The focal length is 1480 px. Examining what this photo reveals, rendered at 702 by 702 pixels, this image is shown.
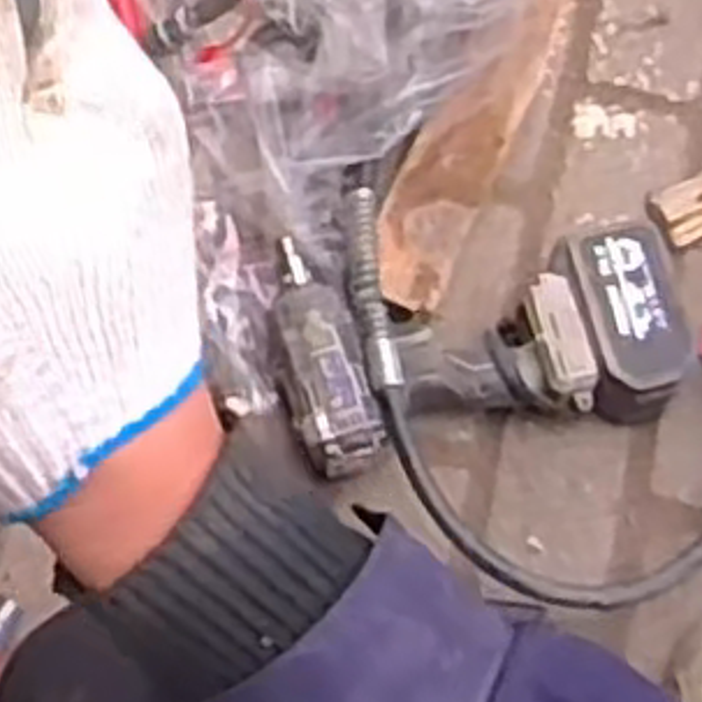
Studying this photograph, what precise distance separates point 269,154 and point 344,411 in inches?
7.33

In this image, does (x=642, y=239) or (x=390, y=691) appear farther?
(x=642, y=239)

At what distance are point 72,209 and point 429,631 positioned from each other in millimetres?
140

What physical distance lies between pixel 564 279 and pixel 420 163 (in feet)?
0.434

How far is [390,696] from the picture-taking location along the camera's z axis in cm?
35.2

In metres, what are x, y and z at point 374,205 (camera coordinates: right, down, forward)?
(0.016, -0.099, 0.999)

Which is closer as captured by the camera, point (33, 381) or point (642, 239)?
point (33, 381)

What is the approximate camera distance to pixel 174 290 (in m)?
0.328

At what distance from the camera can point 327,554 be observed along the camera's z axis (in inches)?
13.80

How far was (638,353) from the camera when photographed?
939mm

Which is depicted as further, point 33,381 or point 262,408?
point 262,408

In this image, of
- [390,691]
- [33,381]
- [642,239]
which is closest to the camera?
[33,381]

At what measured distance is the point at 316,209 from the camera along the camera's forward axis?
3.392ft

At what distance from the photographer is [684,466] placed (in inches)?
38.76

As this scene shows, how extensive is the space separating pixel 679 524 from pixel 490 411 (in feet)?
0.472

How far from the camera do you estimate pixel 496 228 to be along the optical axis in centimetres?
102.4

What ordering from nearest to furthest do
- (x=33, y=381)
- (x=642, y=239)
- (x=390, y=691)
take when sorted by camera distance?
(x=33, y=381) < (x=390, y=691) < (x=642, y=239)

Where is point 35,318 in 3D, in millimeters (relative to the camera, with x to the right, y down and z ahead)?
(-64, -7, 299)

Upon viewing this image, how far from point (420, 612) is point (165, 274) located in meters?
0.109

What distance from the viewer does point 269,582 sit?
34.1 centimetres

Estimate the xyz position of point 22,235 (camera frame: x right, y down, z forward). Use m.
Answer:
(-0.065, -0.023, 0.292)

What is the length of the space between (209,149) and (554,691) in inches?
27.33

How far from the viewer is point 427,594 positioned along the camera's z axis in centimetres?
37.1
